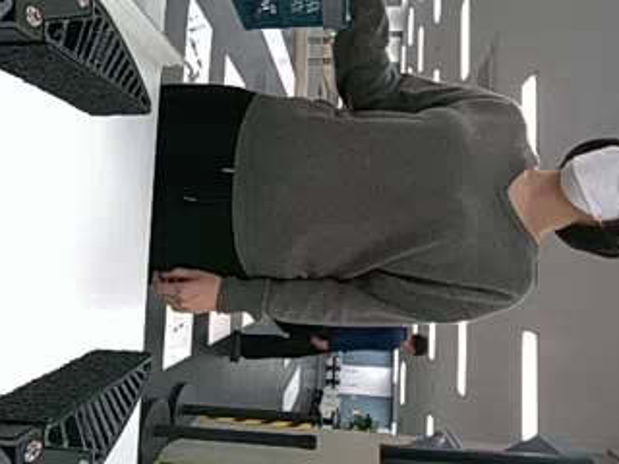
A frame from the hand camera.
Is it the surface at (88, 244) or the surface at (374, 275) that's closer to the camera? Format: JSON
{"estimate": "surface at (88, 244)"}
Which one is more distant from the lens: the surface at (80, 246) or the surface at (583, 111)? Format: JSON
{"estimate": "surface at (583, 111)"}
i need the depth for the surface at (438, 327)
[centimetres] Format: JSON
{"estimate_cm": 793.9}
how far away is the surface at (397, 82) from the camera in this shot
[centimetres] Format: JSON
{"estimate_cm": 86.0}
Range to the surface at (358, 240) (centimetres)? Format: JSON
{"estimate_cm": 70.8}
